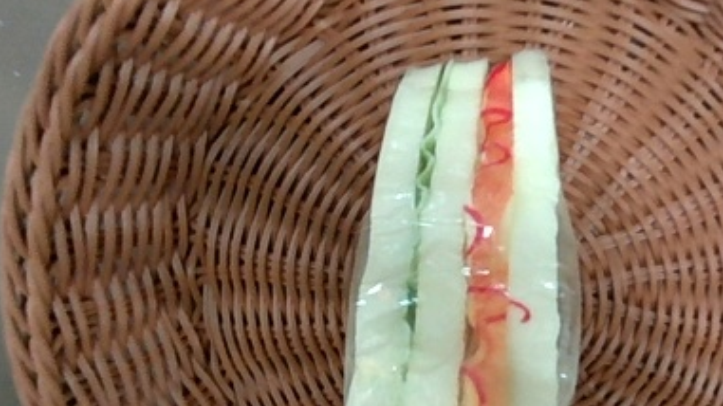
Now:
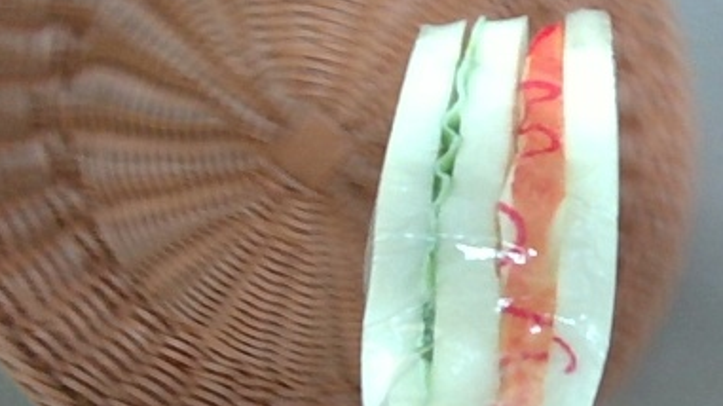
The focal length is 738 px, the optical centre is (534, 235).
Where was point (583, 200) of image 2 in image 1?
moved
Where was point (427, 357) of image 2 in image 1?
moved
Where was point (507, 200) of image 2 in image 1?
moved
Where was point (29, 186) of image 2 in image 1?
[137, 254]
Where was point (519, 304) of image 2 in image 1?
moved
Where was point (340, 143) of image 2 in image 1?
hidden
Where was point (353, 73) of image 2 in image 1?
hidden
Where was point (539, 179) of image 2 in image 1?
moved
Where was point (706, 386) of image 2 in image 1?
out of view
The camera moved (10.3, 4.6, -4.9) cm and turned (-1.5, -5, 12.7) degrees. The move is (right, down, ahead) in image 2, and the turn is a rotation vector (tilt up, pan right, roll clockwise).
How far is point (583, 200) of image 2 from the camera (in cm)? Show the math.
Match in image 1: it moved, so can't triangulate
Estimated depth ~ 13.8 cm
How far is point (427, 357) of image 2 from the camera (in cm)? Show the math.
Match in image 1: it moved, so can't triangulate
Estimated depth ~ 12.9 cm
